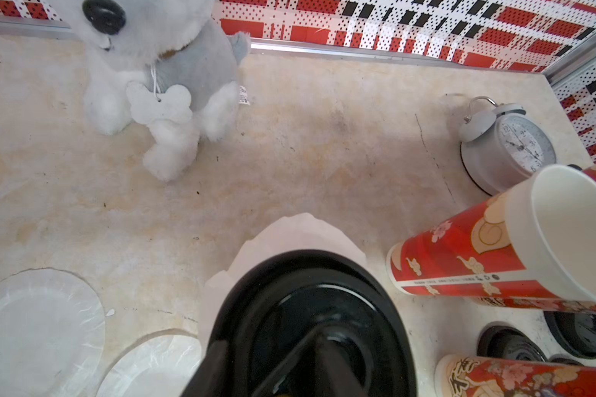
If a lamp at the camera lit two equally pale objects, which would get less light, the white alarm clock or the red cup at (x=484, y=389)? the white alarm clock
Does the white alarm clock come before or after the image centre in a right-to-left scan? before
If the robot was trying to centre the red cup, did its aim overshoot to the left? yes
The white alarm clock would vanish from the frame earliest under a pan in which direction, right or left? left
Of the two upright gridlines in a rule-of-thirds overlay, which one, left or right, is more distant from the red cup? left
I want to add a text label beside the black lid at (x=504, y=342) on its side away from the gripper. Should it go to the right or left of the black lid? right
